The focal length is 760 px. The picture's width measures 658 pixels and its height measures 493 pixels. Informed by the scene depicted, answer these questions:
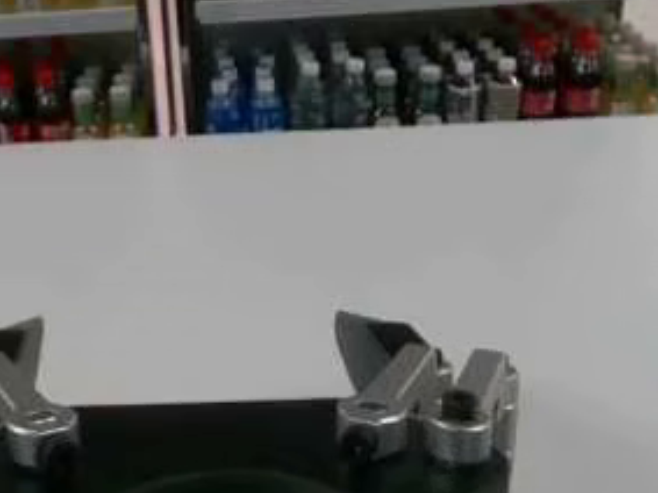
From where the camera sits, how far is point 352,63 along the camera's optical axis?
135.7cm

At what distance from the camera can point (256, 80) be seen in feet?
4.520

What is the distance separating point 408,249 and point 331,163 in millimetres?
112

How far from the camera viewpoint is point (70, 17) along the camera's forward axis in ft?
4.011

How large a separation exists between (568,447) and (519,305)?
0.091 m

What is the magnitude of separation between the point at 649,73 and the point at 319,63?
577 mm

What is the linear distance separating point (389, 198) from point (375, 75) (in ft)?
3.094

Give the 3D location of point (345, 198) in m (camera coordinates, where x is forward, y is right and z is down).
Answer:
(0.468, 0.008, -0.029)

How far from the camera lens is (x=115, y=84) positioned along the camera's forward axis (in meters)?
1.365

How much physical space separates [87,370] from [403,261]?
173 millimetres

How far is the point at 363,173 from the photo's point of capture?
0.500 meters

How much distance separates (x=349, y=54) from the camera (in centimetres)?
151.7

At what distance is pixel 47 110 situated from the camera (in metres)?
1.302

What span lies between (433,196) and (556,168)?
0.095 metres

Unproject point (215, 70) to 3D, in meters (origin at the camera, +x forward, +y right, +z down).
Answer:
(1.430, -0.220, -0.336)

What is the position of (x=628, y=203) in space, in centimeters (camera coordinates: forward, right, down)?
(47.5, 17.2, -2.6)

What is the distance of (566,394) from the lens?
0.327 metres

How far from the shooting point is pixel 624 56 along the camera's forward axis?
1.401 metres
